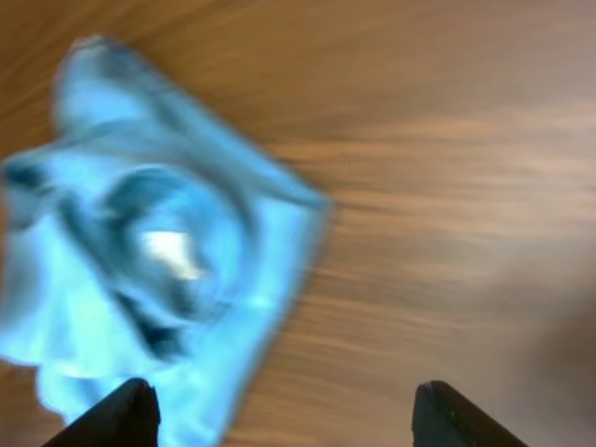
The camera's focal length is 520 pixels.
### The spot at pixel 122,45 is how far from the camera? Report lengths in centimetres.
Maybe 35 centimetres.

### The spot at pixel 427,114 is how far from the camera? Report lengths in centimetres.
Maybe 25 centimetres.

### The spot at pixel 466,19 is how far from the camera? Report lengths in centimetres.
Maybe 24 centimetres.

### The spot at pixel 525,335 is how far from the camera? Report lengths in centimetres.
Maybe 23 centimetres.

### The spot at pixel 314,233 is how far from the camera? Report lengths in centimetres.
Maybe 28 centimetres.

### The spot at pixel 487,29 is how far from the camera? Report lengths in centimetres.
Maybe 23 centimetres.

